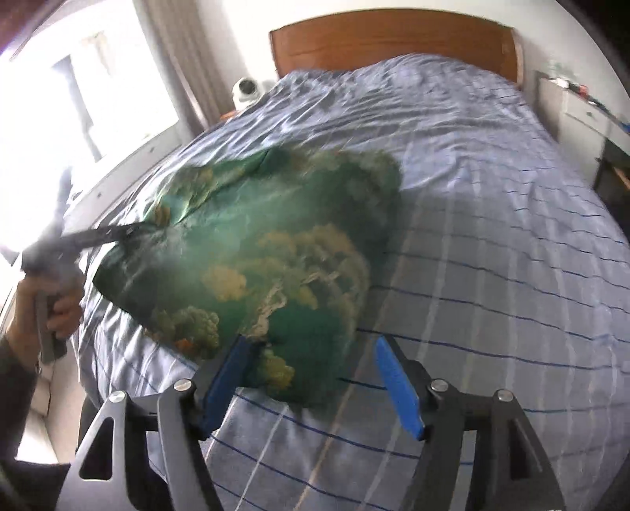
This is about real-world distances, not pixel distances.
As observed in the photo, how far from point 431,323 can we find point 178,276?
0.224m

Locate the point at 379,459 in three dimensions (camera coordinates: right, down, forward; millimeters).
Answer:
(46, 142, 122)

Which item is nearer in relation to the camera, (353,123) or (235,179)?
(235,179)

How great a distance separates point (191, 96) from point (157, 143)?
0.509 meters

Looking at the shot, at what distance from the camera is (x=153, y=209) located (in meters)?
0.274

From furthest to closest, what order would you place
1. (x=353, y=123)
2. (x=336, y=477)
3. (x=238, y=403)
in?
(x=353, y=123), (x=238, y=403), (x=336, y=477)

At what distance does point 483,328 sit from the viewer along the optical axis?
170mm

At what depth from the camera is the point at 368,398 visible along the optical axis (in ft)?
0.518

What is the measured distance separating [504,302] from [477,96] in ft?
4.048

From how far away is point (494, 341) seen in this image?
15.8cm

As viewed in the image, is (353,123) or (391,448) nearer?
(391,448)

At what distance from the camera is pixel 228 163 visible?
28.5cm

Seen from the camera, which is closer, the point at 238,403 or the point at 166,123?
the point at 238,403

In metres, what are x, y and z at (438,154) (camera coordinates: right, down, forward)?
(0.262, -0.219, 0.442)

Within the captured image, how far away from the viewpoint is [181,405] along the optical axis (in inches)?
2.46

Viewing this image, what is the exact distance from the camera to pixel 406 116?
0.659 meters

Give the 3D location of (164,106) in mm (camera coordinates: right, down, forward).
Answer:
(-1339, -1385, 1590)

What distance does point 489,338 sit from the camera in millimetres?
162

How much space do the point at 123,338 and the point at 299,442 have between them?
1.053ft

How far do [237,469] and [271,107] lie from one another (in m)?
1.320

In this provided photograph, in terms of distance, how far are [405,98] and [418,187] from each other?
82.2 cm

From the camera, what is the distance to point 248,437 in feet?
0.488

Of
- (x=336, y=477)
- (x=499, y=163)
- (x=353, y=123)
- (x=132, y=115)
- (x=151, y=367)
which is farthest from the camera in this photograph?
(x=132, y=115)
